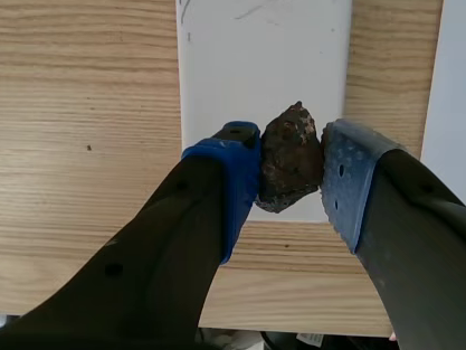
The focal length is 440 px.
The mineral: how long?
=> Measured end to end, the mineral is approximately 0.033 m.
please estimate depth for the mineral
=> The mineral appears at a camera distance of 0.132 m.
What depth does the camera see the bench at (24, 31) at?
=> Along the camera's viewing axis, the bench is 0.170 m out.
